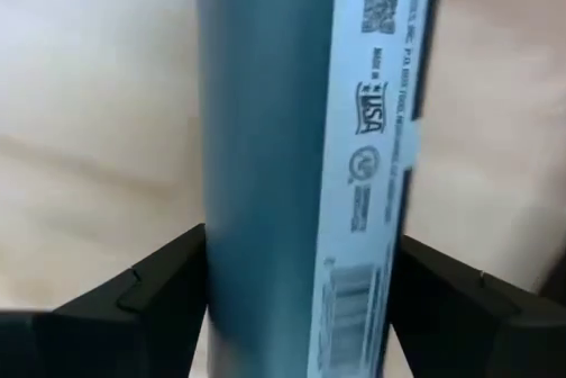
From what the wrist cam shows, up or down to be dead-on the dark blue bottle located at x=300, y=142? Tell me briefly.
Nudge it up.

